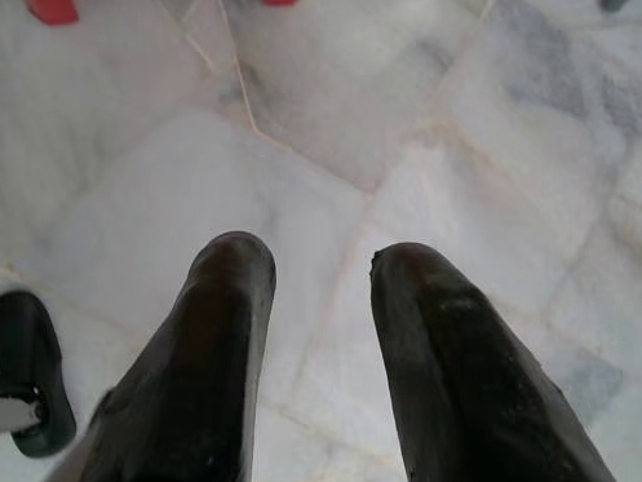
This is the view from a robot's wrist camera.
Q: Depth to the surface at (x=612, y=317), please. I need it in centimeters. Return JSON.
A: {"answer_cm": 71.7}
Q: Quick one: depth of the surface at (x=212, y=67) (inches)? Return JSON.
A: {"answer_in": 25.0}
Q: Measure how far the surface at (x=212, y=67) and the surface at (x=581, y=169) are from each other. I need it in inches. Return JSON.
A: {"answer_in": 19.9}
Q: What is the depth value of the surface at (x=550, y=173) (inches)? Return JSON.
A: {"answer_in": 27.7}
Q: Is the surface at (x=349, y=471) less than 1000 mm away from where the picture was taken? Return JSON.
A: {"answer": true}
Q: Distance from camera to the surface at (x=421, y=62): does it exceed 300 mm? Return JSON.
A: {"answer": true}
